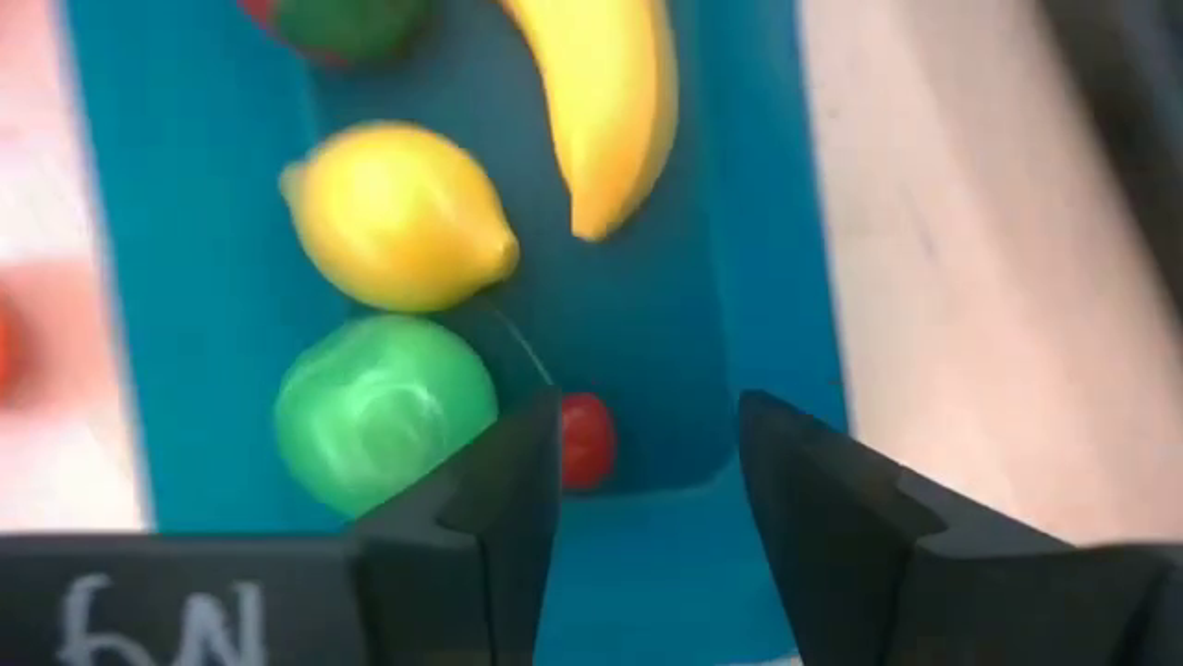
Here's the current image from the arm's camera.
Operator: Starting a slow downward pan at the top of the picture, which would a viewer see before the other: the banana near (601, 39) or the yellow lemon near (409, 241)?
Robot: The banana
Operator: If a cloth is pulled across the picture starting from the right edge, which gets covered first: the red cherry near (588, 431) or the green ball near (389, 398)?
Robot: The red cherry
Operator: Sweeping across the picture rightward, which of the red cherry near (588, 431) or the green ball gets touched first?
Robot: The green ball
